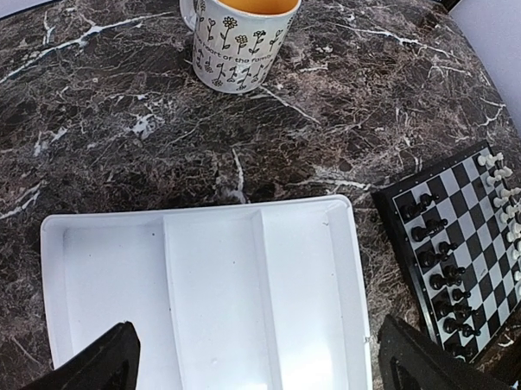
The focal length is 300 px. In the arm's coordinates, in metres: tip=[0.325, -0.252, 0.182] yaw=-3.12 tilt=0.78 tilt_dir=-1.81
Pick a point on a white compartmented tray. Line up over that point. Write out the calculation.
White compartmented tray: at (241, 297)
Going straight down, the gripper lands at: (212, 305)
Offset right in the picture ≈ 0.025 m
Offset up in the picture ≈ 0.006 m
Picture right, in the arm's axes = (cos(yaw), sin(yaw)) = (cos(-3.12), sin(-3.12)) = (-1.000, -0.022)
Picture up, in the arm's axes = (-sin(yaw), cos(yaw)) = (0.022, -1.000)
Move = offset right · picture right + offset up · picture up = 0.025 · (-1.000, -0.022) + 0.006 · (0.022, -1.000) = (-0.025, -0.007) m
New position = tip + move = (0.325, -0.252) + (-0.025, -0.007) = (0.300, -0.259) m
Distance to move = √((-0.025)² + (-0.007)²) = 0.026 m
Lined up already (within 0.02 m)? 0.026 ≥ 0.02, so no
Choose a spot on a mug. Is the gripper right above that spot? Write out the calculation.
Mug: at (239, 23)
Going straight down, the gripper lands at: (212, 305)
Offset right in the picture ≈ 0.003 m
Offset up in the picture ≈ 0.209 m
Picture right, in the arm's axes = (cos(yaw), sin(yaw)) = (cos(-3.12), sin(-3.12)) = (-1.000, -0.022)
Picture up, in the arm's axes = (-sin(yaw), cos(yaw)) = (0.022, -1.000)
Move = offset right · picture right + offset up · picture up = 0.003 · (-1.000, -0.022) + 0.209 · (0.022, -1.000) = (0.002, -0.209) m
New position = tip + move = (0.325, -0.252) + (0.002, -0.209) = (0.327, -0.461) m
Distance to move = √(0.002² + (-0.209)²) = 0.209 m
Lined up (within 0.02 m)? 0.209 ≥ 0.02, so no
